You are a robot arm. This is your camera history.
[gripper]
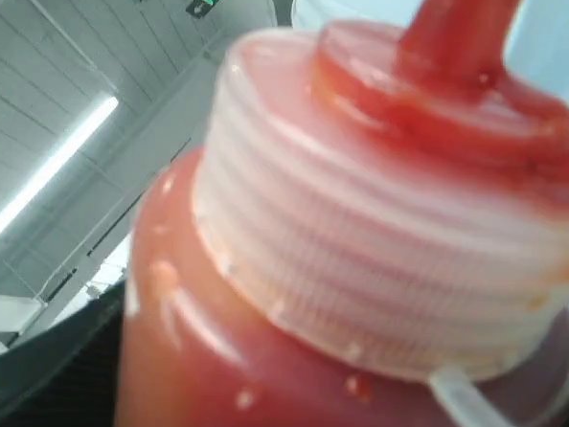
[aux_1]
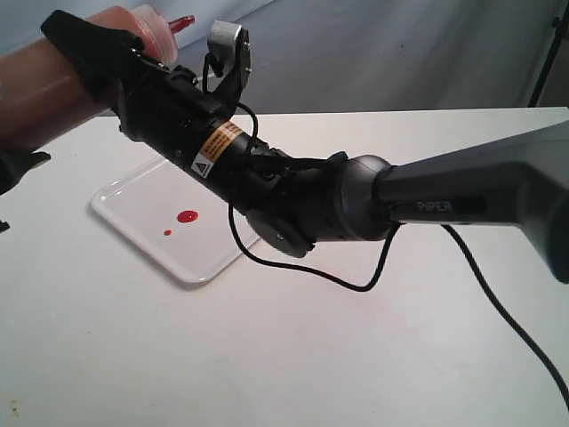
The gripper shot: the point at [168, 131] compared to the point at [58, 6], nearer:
point at [58, 6]
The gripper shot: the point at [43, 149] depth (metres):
3.40
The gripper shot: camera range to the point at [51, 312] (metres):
4.68
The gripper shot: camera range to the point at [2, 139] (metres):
3.06
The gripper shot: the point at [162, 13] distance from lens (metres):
3.57
